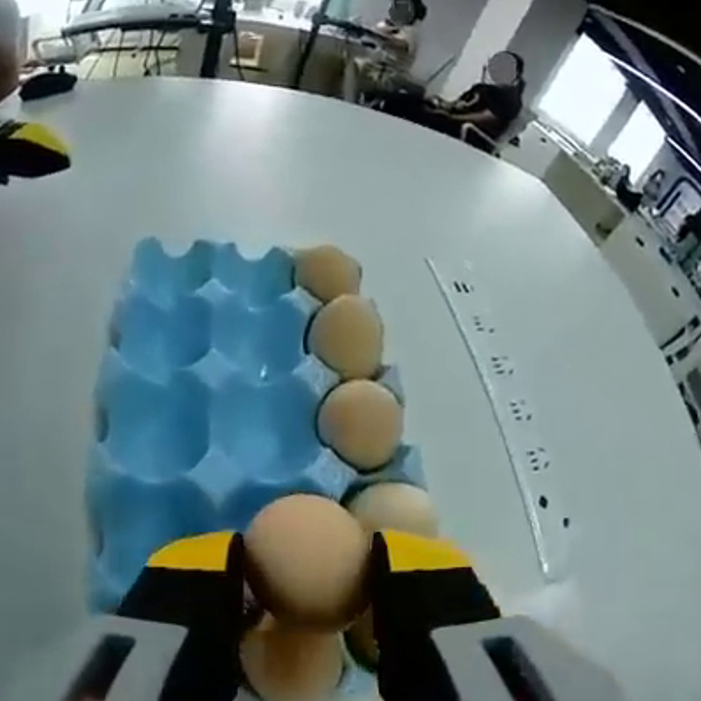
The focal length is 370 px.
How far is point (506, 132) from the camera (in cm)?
161.8
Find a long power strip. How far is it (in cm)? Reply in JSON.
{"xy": [504, 374], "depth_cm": 27.7}
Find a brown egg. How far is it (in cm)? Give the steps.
Position in the image: (347, 332)
Edge pixels: (320, 310), (379, 359)
Span in pixels = sqrt((379 - 320)^2 + (359 - 310)^2) = 77 px
Actual span: about 4.0 cm
Distance = focal length * actual span / span in pixels = 370 * 4.0 / 77 = 19.2 cm
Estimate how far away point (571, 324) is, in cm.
37.1
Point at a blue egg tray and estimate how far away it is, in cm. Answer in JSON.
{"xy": [210, 388], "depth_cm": 15.9}
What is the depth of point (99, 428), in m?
0.17
